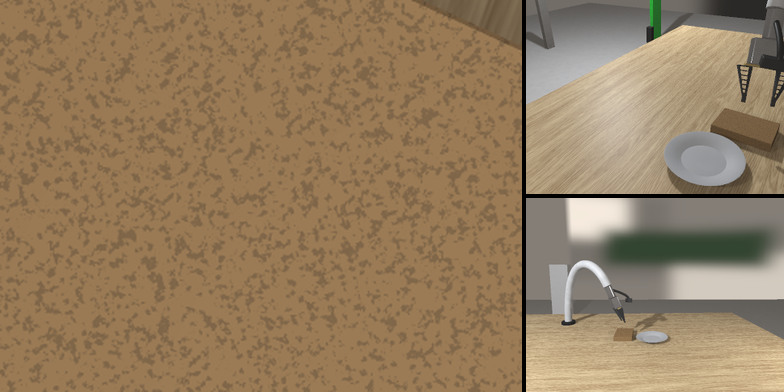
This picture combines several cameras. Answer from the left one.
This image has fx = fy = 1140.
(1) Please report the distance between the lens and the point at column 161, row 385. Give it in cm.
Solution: about 17.0 centimetres
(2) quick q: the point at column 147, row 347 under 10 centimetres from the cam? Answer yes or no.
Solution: no
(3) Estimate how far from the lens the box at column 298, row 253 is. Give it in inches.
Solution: about 6.7 inches
